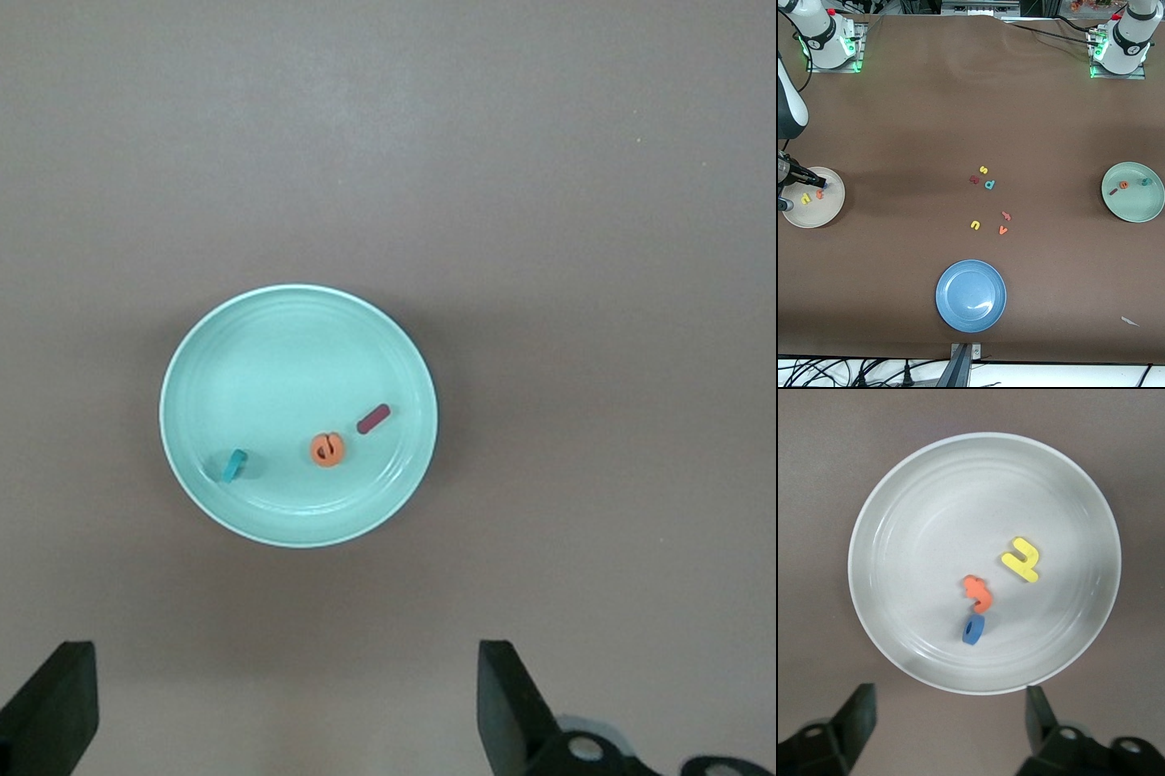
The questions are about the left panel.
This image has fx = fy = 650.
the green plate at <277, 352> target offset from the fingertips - 28mm left, then 76mm up, then 312mm forward
